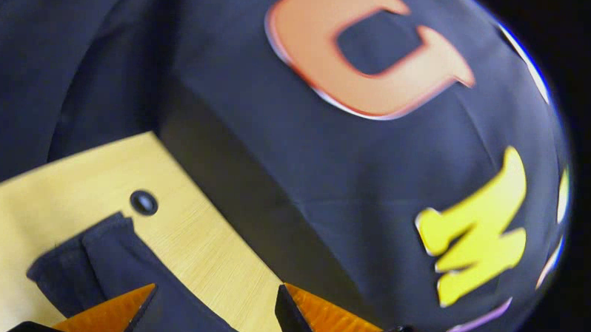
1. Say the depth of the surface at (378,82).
~36.6 centimetres
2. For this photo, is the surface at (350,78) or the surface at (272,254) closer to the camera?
The surface at (350,78)
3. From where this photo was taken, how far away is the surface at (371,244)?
~44.6 centimetres
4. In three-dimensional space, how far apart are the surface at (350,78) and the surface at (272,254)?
~43.7 centimetres
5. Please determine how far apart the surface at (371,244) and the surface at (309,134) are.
~27.2 centimetres
